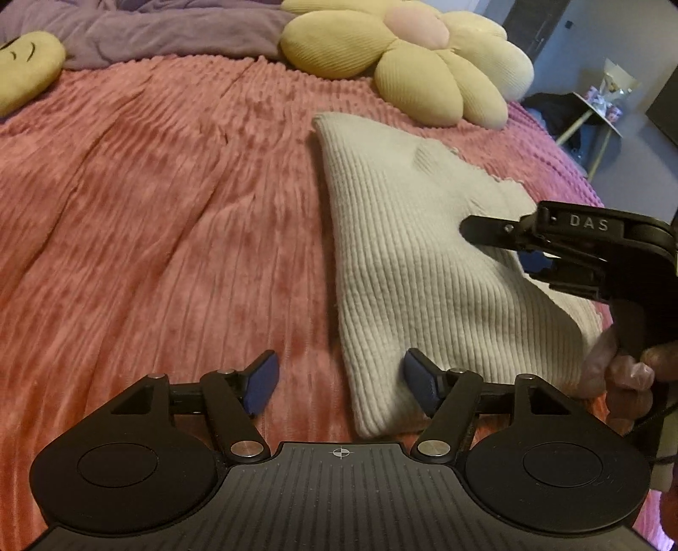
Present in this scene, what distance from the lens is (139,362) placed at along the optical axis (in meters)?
0.134

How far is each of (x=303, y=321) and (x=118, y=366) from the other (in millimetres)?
108

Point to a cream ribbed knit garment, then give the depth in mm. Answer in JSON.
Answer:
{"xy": [407, 254], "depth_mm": 155}

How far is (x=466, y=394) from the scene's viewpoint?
3.32 inches

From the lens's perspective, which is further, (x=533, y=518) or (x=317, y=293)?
(x=317, y=293)

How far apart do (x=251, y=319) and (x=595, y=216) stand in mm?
191

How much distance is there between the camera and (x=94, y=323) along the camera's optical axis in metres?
0.139

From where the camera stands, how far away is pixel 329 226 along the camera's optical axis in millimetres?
226

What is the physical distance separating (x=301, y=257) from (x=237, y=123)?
0.177 meters

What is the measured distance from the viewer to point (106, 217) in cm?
18.4

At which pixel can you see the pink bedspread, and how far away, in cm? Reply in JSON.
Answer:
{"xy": [148, 212], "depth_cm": 19.6}

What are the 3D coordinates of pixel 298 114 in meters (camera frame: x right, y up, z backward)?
(-0.046, 0.182, -0.316)

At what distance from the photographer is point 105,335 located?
0.137 meters

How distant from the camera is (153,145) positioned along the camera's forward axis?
23.4cm

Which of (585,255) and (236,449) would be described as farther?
(585,255)

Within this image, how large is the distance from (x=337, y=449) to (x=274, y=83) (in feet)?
1.430

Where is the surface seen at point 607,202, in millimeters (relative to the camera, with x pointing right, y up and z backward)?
(1742, 500, -1469)

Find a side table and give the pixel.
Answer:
[602, 115]

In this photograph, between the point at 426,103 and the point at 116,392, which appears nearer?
the point at 116,392

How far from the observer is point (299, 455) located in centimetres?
6.1
